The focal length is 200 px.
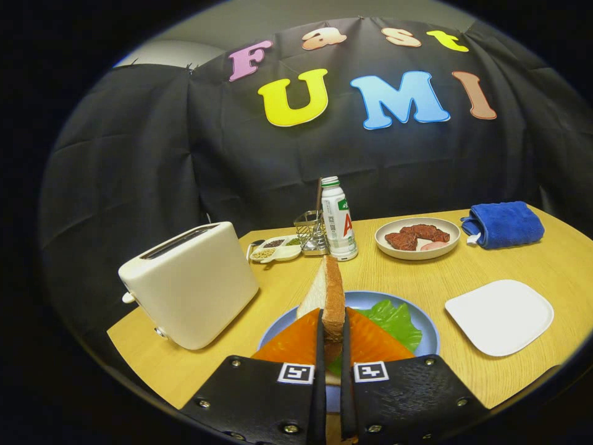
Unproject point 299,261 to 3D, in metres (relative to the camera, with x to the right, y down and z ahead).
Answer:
(0.005, 0.111, 0.494)

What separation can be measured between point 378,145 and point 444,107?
0.36 meters

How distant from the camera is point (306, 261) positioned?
489 mm

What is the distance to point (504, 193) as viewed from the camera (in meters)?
0.52

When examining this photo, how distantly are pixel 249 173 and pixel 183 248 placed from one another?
0.68 meters

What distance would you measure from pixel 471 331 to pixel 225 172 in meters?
1.01

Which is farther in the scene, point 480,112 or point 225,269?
point 480,112

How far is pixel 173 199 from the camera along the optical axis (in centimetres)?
83.2

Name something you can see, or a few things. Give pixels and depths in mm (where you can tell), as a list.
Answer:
- blue plate [425, 330]: 162 mm
- table [551, 266]
- bread slice [327, 296]
- leafy greens [397, 322]: 185 mm

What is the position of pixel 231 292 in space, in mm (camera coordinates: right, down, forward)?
(-110, 126, 300)

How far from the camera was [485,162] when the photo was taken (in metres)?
0.52

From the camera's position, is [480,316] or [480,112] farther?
[480,112]

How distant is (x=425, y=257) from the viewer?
0.33 metres

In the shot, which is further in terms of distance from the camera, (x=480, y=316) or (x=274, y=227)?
(x=274, y=227)

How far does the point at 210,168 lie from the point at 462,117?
115.7 centimetres

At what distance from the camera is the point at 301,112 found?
28.15 inches

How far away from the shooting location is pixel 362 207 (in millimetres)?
752

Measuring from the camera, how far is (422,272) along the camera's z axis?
1.020 ft
